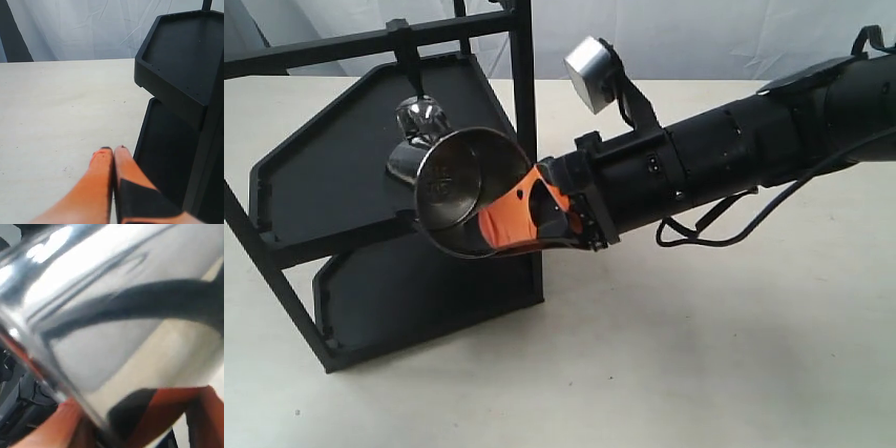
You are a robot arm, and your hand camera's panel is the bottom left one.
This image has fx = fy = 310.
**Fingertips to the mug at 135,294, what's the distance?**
About 5.7 centimeters.

